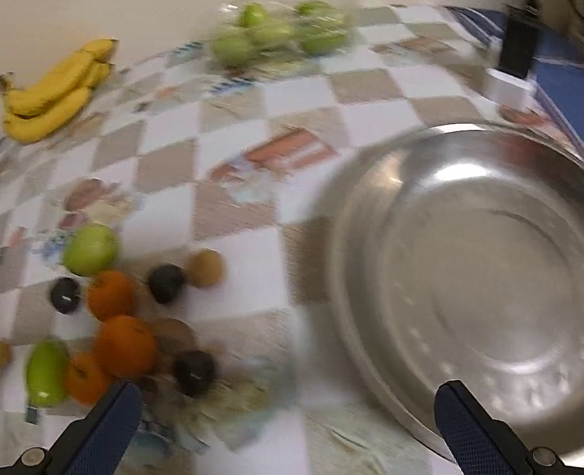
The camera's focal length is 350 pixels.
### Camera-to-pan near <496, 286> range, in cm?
Looks like 18.8 centimeters.

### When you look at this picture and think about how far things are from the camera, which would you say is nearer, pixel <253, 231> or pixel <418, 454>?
Looks like pixel <418, 454>.

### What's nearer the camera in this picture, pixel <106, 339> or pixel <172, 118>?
Looks like pixel <106, 339>.

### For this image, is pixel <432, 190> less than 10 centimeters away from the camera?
No.

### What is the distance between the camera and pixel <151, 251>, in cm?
Approximately 24.7 centimeters.

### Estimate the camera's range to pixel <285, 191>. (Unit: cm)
It's 25.3 centimeters away.

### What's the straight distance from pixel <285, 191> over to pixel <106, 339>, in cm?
I get 15.9 centimeters.

